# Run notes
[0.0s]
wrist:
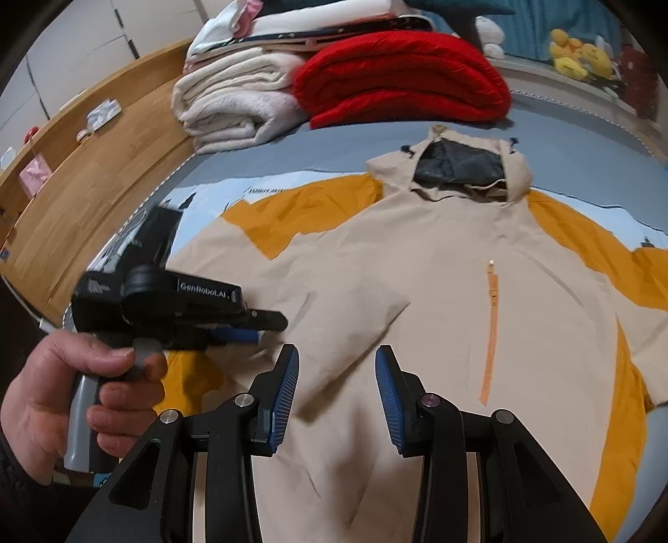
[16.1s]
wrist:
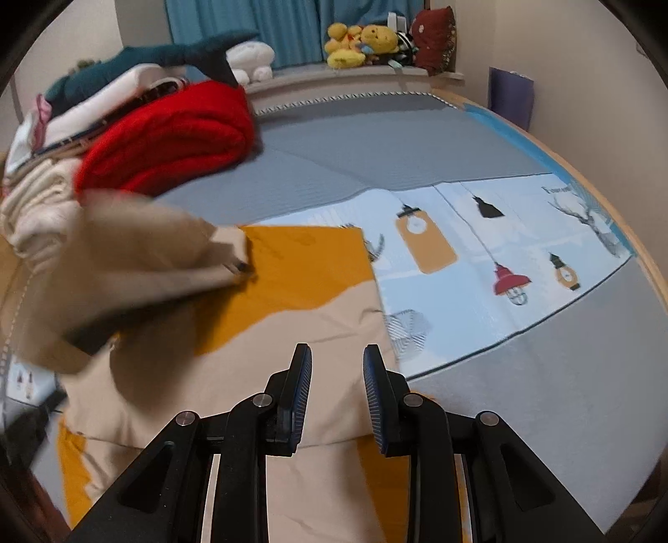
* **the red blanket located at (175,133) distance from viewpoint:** 44 cm
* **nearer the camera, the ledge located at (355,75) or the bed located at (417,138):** the bed
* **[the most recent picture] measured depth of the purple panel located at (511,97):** 66 cm
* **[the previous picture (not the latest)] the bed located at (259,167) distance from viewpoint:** 59 cm
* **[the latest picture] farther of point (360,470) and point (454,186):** point (454,186)
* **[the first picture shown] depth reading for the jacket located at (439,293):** 25 cm
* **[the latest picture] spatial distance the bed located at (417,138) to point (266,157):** 40 cm
